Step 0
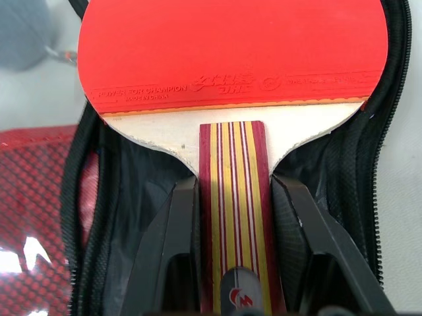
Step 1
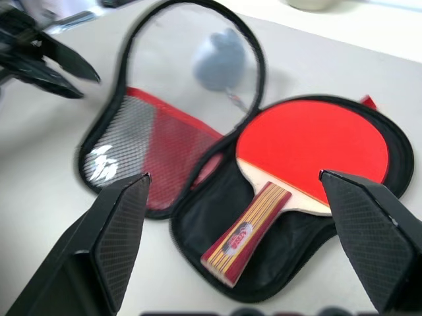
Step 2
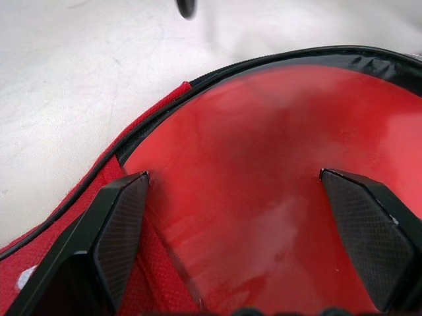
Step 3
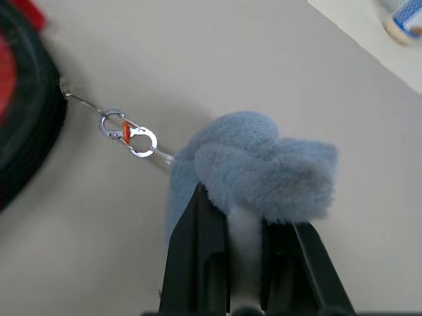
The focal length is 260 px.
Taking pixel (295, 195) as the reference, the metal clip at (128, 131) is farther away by 81 mm.
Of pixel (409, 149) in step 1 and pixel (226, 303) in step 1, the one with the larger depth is pixel (409, 149) in step 1.
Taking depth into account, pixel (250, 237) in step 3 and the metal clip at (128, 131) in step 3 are 100 mm apart.
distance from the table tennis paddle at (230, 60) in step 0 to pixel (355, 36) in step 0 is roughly 52 mm
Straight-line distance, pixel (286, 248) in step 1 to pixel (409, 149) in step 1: 160 mm.
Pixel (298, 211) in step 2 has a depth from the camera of 99 mm.
